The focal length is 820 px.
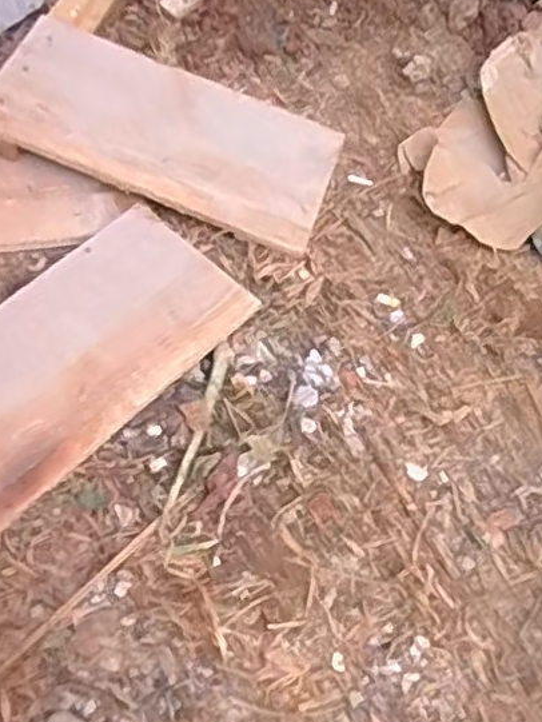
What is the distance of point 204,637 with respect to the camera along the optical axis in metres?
0.679

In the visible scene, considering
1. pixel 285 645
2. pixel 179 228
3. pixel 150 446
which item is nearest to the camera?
pixel 285 645

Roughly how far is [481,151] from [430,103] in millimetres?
100

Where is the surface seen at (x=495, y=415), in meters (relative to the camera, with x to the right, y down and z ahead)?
(0.217, 0.052, 0.802)

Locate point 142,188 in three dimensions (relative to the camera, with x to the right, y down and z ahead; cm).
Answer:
(-13.9, -18.5, 87.7)

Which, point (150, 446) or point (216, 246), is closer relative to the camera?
point (150, 446)

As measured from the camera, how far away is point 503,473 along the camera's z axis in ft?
2.539

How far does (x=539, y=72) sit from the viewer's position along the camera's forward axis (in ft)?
3.417

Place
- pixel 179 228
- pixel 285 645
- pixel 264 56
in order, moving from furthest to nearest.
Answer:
pixel 264 56 → pixel 179 228 → pixel 285 645

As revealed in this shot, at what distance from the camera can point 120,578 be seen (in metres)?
0.705

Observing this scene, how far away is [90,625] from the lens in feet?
2.253

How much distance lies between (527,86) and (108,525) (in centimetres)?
73.8

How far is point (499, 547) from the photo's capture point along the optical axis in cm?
73.8

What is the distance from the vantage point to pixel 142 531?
71.8 cm

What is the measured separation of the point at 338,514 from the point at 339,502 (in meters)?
0.011

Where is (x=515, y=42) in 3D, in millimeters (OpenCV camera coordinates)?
(314, -409, 1055)

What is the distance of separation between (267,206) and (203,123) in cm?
13.1

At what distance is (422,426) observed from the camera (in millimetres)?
792

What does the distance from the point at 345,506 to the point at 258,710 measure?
185 millimetres

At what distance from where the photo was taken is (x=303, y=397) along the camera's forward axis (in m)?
0.800

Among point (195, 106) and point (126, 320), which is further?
point (195, 106)

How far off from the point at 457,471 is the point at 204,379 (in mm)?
251

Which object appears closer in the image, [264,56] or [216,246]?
[216,246]
